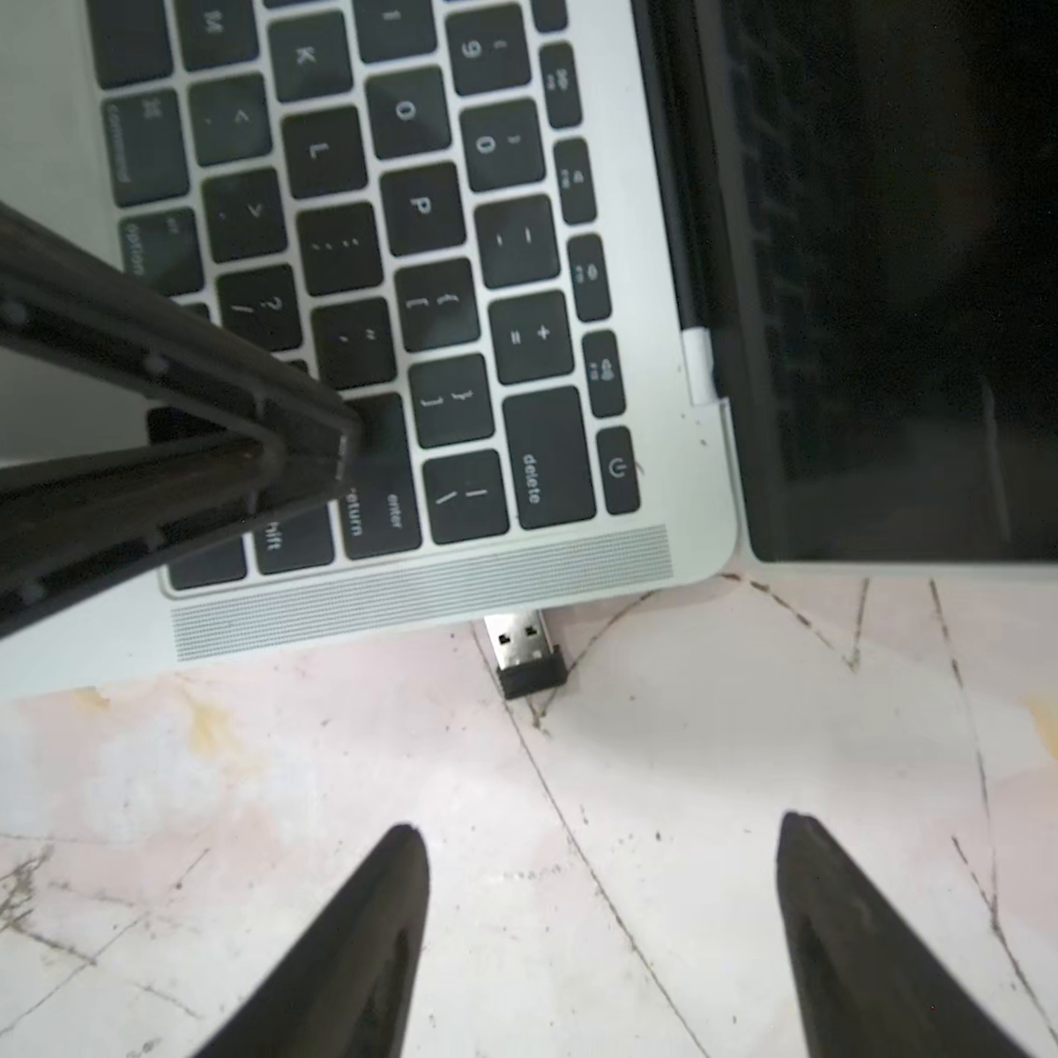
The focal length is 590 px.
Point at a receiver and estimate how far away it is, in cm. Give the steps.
Pixel: (524, 654)
Edges: (507, 614), (538, 692)
Span in pixels = √((538 − 507)² + (692 − 614)²) = 84 px
Real span ≈ 1.7 cm
Depth = focal length × real span / span in pixels = 590 × 1.7 / 84 = 11.9 cm
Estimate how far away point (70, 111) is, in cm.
12.6
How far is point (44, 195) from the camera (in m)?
0.125
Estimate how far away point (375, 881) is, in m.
0.079
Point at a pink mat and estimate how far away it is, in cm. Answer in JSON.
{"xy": [766, 751], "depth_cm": 13.5}
